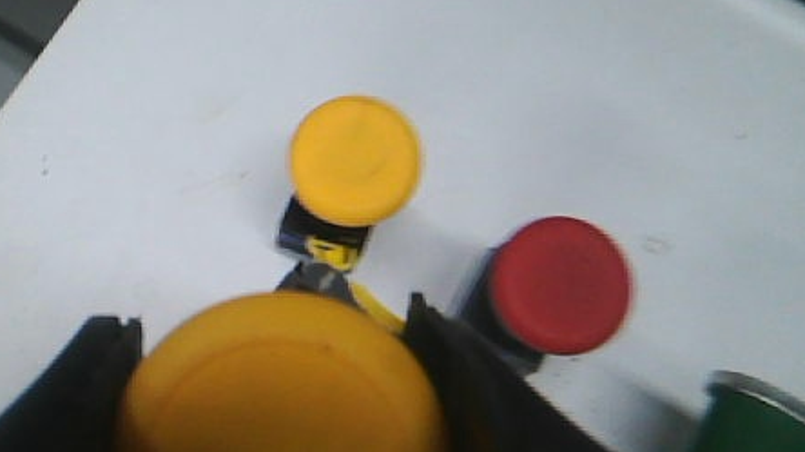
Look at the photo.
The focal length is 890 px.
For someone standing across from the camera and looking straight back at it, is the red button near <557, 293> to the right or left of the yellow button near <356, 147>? left
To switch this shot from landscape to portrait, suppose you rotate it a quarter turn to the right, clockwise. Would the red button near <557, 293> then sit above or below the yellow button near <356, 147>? below
